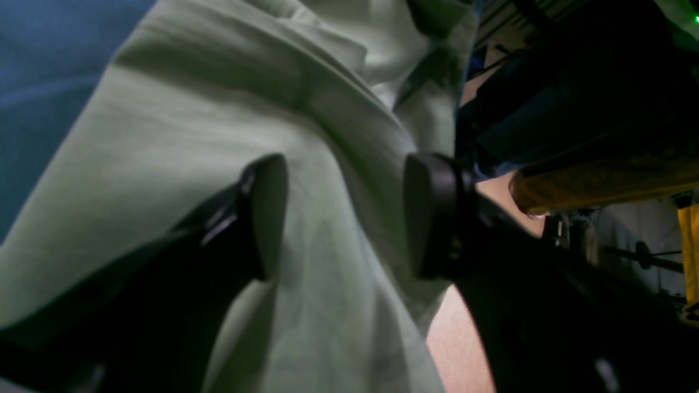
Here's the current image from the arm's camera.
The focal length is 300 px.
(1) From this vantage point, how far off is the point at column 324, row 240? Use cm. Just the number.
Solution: 14.1
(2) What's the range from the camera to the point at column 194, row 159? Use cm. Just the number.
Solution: 11.7
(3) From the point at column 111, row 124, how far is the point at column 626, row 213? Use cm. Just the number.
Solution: 294.1
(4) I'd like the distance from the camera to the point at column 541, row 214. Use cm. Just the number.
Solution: 154.6
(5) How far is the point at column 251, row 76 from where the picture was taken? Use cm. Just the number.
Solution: 12.6
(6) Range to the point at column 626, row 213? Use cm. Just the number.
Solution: 216.8
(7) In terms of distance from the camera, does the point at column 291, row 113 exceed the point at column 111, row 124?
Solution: yes
